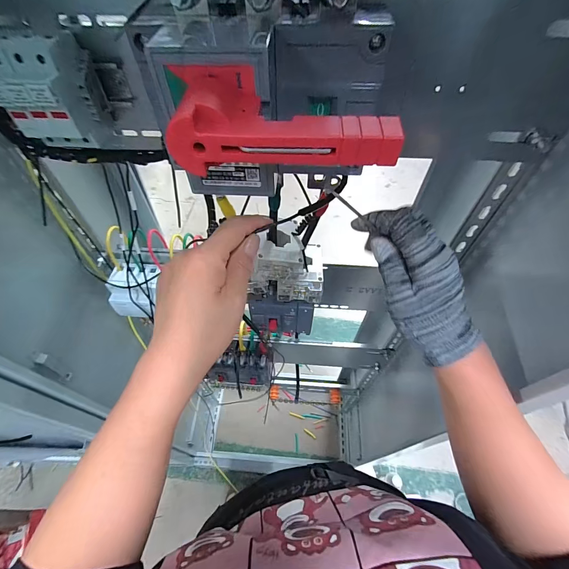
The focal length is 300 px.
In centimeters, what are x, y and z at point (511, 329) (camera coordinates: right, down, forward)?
(25.9, 5.2, 34.7)

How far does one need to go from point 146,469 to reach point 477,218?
17.45 inches

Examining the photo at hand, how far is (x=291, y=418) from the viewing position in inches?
49.76

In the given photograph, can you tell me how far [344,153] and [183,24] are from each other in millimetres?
156

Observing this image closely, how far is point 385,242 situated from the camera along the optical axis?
0.845ft

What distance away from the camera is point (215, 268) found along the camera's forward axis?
226mm

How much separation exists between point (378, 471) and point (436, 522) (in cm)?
114.8

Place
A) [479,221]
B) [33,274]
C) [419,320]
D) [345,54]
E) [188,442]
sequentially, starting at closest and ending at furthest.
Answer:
[345,54] < [419,320] < [479,221] < [33,274] < [188,442]

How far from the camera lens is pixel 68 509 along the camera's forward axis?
0.22 m

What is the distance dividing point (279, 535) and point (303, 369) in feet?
4.04

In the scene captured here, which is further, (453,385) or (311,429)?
(311,429)

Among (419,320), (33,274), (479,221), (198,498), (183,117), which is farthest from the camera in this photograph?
(198,498)

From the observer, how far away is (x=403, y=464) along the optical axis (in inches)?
46.36

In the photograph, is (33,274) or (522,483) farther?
(33,274)

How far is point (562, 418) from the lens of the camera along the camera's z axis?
1.24m

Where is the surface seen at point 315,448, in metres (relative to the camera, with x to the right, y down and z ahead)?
(0.124, 0.667, 1.214)

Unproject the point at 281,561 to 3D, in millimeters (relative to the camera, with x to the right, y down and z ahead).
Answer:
(-2, 174, 187)

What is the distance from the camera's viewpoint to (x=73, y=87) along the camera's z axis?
9.66 inches

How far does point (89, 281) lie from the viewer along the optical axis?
50.0cm

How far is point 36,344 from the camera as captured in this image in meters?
0.41

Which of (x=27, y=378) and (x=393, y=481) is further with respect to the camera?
(x=393, y=481)

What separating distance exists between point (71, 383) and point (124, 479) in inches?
12.65

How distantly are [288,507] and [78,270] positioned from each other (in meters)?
0.46
